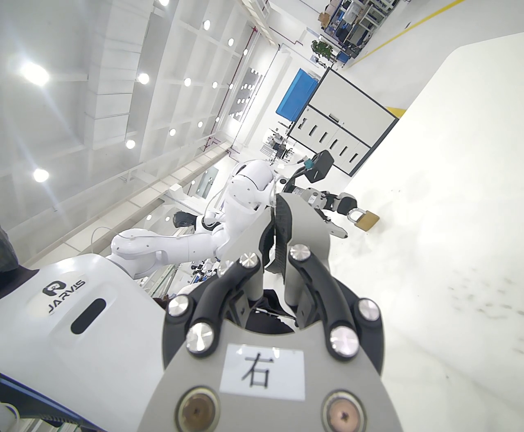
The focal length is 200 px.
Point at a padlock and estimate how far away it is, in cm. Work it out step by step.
Pixel: (366, 221)
Opposite edges: (349, 212), (374, 224)
Span in the image = √((374 - 349)² + (224 - 212)²) = 28 px
Actual span ≈ 5.8 cm
Depth = focal length · actual span / span in the image = 200 · 5.8 / 28 = 41.4 cm
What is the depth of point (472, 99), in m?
0.318
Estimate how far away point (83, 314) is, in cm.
31.7
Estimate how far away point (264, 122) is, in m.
5.982
